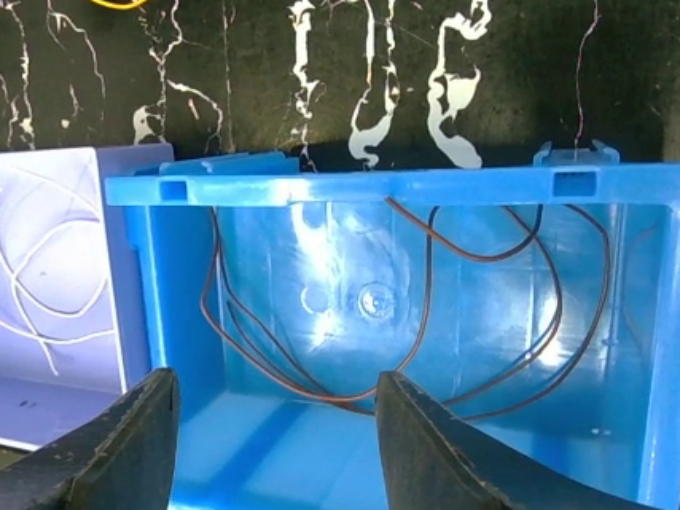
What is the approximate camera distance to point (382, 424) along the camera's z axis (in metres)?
0.138

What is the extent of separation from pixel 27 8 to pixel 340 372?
11.10 inches

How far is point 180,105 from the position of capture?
0.345 meters

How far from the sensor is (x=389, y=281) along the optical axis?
0.325m

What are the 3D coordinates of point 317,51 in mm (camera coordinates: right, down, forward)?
(-12, -100, 316)

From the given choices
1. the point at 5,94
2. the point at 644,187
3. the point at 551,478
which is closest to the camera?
the point at 551,478

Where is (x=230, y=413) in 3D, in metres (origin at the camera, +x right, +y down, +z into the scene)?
(-0.062, 0.089, 0.341)

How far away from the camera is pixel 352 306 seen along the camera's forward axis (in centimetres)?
33.3

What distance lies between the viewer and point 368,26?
1.006 ft

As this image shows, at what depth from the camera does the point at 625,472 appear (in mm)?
226

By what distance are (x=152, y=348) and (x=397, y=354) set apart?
129 millimetres

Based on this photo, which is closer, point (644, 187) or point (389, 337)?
point (644, 187)

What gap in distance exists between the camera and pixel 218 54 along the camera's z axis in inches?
13.10

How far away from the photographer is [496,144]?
29.9 centimetres

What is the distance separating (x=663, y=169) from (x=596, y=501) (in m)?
0.131

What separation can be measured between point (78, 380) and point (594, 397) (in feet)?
1.032

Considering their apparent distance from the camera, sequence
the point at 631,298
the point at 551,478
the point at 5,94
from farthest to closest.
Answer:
the point at 5,94, the point at 631,298, the point at 551,478

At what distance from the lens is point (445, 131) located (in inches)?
12.00

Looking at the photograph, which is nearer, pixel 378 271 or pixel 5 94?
pixel 378 271

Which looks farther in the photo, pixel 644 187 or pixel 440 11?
pixel 440 11

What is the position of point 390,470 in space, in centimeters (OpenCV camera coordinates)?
(1.1, 4.5, 12.9)

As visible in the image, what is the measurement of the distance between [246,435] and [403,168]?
15.8cm

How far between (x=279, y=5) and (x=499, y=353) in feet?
0.670
